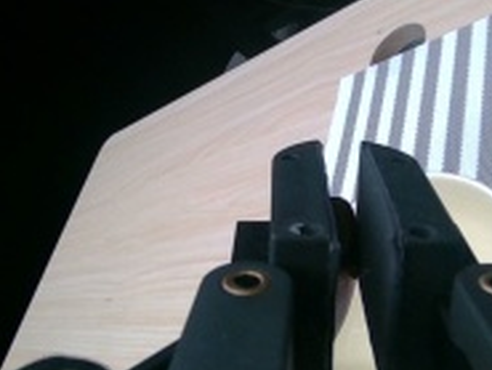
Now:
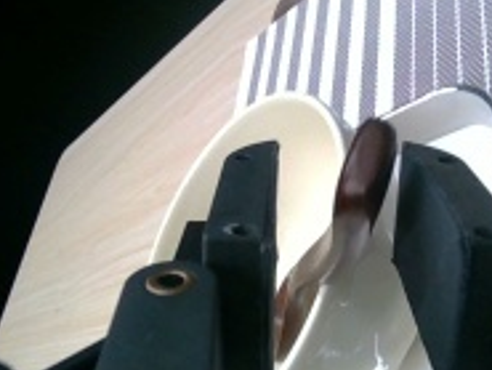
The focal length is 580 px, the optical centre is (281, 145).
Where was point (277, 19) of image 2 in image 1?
[378, 63]
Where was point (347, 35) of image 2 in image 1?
[461, 99]
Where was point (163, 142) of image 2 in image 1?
[238, 156]
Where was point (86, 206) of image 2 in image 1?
[141, 200]
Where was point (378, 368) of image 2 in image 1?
out of view
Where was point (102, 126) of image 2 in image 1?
[158, 122]
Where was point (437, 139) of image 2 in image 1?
out of view
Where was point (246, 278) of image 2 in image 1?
on the gripper
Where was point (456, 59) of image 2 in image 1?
out of view
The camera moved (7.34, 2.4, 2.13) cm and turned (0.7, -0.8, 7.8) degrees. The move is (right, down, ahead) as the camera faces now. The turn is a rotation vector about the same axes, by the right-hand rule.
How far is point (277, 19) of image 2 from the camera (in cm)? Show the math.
Same point in image 1: (378, 63)
Lens distortion: small
Without the rotation = (378, 63) rotated by (-0.7, 0.8, -7.8) degrees = (375, 57)
Shift in x = 375 - 277 = 98 px
Pixels from centre = 375 - 281 = 94 px
Depth = (focal length * move right - pixels from centre * move ahead) / shift = (580 * 7.34 - 94 * 2.13) / 98 = (4257.2 - 200.22) / 98 = 4056.98 / 98 = 41.4 cm
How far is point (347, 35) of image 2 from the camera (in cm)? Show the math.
Same point in image 1: (461, 99)
Lens distortion: small
Without the rotation = (461, 99) rotated by (-0.7, 0.8, -7.8) degrees = (462, 81)
Shift in x = 462 - 347 = 115 px
Pixels from centre = 462 - 281 = 181 px
Depth = (focal length * move right - pixels from centre * move ahead) / shift = (580 * 7.34 - 181 * 2.13) / 115 = (4257.2 - 385.53) / 115 = 3871.67 / 115 = 33.7 cm
